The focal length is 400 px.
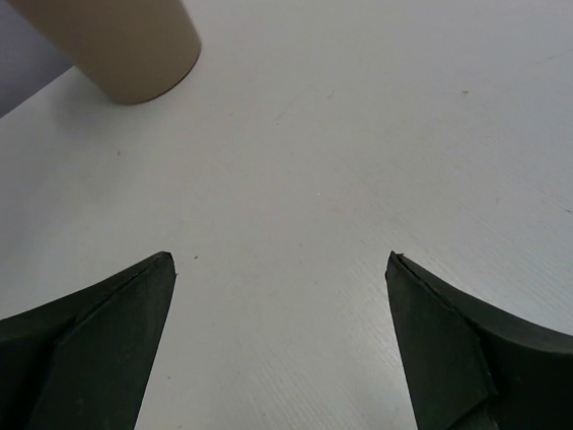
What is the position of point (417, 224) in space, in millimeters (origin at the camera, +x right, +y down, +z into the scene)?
(113, 8, 340)

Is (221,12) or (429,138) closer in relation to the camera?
(429,138)

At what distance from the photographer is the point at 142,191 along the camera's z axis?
0.46 m

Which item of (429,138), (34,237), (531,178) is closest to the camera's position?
(531,178)

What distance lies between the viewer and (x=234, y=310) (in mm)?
352

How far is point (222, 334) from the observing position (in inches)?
13.60

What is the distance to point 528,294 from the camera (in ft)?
0.94

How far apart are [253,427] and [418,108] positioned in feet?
1.08

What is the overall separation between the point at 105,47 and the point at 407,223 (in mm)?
366

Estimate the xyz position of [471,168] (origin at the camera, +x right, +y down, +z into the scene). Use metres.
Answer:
(0.165, -0.041, 0.350)

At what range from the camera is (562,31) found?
39.0 cm

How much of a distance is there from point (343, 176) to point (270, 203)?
7.7cm

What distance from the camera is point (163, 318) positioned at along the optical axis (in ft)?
0.47

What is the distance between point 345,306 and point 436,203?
0.12 meters

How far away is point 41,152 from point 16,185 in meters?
0.06

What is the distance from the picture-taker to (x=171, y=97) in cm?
52.7

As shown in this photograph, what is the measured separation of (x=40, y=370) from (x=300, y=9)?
559 millimetres

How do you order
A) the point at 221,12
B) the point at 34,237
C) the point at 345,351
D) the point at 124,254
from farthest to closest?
the point at 221,12, the point at 34,237, the point at 124,254, the point at 345,351

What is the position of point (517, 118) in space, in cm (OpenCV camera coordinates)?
(21.4, -9.0, 35.9)

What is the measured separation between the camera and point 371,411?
0.28 metres

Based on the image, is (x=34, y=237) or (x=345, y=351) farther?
(x=34, y=237)

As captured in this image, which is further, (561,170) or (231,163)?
(231,163)

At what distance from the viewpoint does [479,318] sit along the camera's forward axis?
8.5 cm
